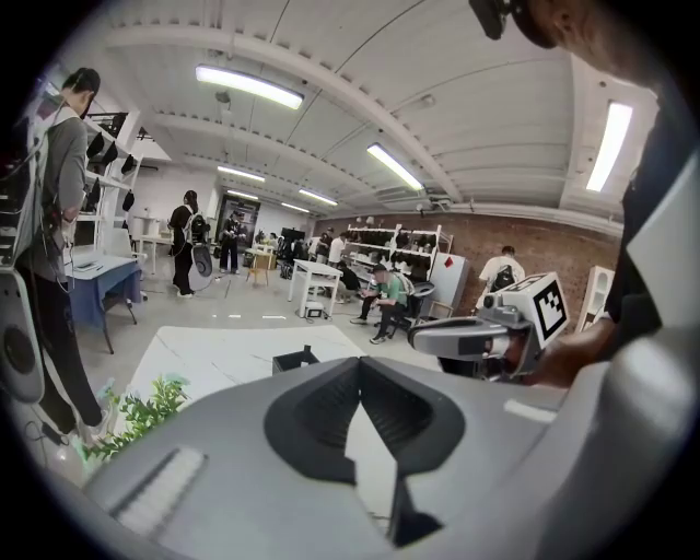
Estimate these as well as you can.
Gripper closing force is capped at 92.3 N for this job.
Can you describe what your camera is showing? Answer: A fisheye view over gray gripper jaws shows a bright workshop with white tables, shelves, a brick wall and several people standing or sitting around the room.
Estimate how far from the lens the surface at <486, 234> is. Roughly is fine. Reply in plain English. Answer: Maybe 2.6 m.
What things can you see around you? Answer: I can see people, tables, shelves, ceiling lights, a leafy plant, a small dark box and a gripper with a black-and-white marker.
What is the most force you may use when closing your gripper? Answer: 92.3 N
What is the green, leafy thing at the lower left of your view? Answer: It is a plant, real or artificial.
